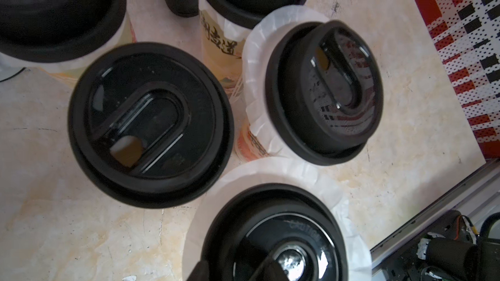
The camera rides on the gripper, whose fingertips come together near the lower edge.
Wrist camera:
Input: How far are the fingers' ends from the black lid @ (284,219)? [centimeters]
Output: 3.5cm
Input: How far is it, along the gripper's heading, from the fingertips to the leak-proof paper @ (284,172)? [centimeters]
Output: 4.2cm
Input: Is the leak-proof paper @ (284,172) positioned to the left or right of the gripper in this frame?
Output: right
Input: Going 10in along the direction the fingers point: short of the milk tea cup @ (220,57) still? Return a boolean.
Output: false
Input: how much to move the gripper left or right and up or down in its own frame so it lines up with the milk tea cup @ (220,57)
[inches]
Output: left 0.6in, up 3.6in
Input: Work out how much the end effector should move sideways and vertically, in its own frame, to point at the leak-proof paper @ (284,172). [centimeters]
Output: right 3.1cm, up 3.0cm
